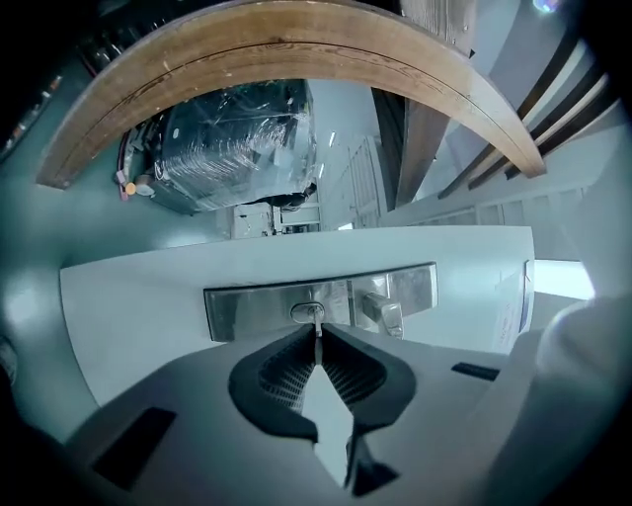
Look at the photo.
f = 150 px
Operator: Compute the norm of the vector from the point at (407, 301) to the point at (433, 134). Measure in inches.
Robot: Looks like 32 in.
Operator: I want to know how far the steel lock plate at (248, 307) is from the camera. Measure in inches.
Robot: It's about 7 in away.
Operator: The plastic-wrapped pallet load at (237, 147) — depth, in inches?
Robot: Around 21 in.
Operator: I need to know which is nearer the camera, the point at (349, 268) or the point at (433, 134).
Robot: The point at (349, 268) is in front.
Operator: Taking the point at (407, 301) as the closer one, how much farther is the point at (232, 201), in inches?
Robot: It's 31 in deeper.
